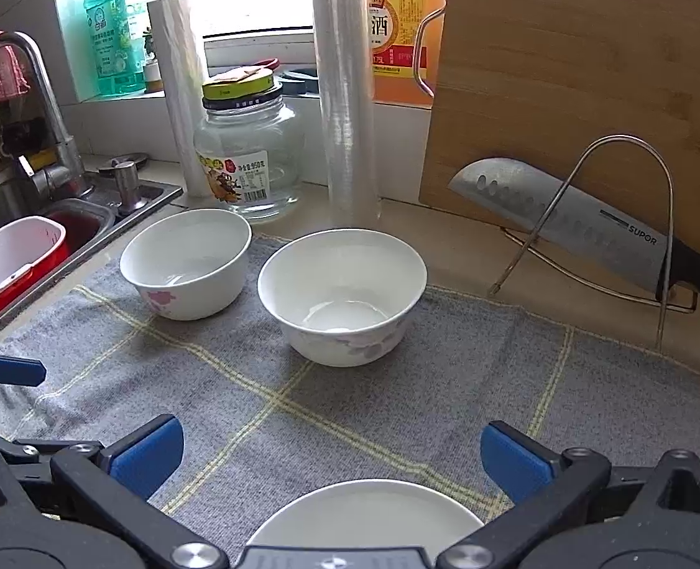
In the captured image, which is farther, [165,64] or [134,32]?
[134,32]

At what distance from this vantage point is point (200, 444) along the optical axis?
0.264m

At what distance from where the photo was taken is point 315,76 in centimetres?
50.0

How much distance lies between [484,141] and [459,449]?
0.221 m

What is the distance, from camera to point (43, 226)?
0.524 m

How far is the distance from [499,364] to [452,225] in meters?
0.187

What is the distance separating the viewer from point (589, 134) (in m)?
0.286

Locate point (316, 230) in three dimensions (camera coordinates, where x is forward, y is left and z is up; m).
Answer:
(0.456, 0.033, 0.054)

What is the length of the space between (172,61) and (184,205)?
0.568 feet

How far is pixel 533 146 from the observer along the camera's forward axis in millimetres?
311

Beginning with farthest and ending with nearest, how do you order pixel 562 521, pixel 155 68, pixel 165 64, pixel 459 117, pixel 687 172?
pixel 155 68 → pixel 165 64 → pixel 459 117 → pixel 687 172 → pixel 562 521

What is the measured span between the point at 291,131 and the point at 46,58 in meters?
0.621

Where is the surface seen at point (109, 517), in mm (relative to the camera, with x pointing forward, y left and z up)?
(58, 37, -35)

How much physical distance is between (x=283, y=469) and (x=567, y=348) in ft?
0.699

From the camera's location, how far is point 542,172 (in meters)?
0.303

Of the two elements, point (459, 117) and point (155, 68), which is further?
point (155, 68)

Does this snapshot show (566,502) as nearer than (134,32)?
Yes

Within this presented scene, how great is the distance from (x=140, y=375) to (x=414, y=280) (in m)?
0.205

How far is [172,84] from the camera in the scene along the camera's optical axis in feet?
1.501

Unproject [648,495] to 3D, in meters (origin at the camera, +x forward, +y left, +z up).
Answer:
(0.064, -0.054, -0.036)

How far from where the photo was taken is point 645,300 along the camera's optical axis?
29.0cm

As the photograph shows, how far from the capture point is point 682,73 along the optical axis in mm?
236

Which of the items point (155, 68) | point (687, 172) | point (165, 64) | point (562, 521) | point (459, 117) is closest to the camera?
point (562, 521)
